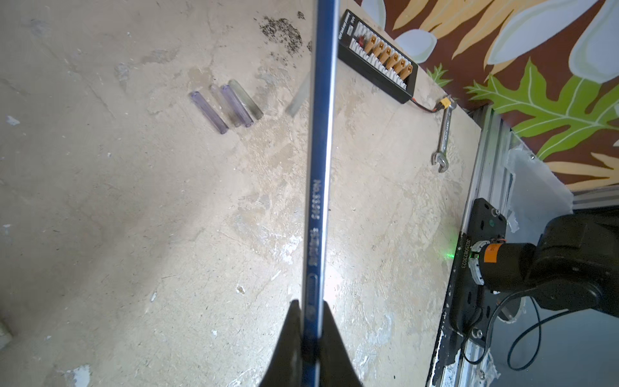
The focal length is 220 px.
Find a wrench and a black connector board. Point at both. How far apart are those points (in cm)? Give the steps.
Wrench: pixel (439, 156), depth ≈ 34.9 cm
Black connector board: pixel (358, 35), depth ≈ 31.5 cm
Difference in the image plane ≈ 21.1 cm
Depth difference = 34.9 - 31.5 = 3.4 cm
Total distance = sqrt(difference in the image plane^2 + depth difference^2) = sqrt(21.1^2 + 3.4^2) = 21.4 cm
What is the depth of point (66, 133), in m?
0.18
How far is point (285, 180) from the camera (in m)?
0.25
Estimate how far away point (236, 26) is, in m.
0.27
